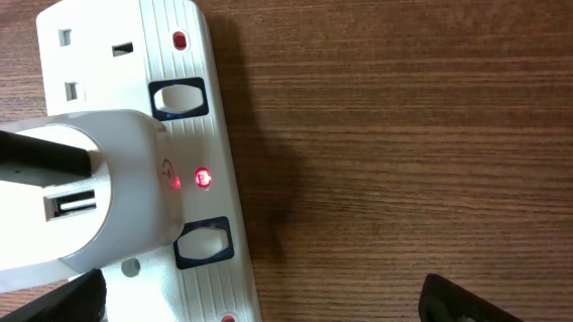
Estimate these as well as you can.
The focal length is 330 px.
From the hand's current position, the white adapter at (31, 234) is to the left.
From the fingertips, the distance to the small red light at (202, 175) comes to 1.9 inches.
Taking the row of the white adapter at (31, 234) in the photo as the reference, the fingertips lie below it.
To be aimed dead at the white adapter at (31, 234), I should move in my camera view up.
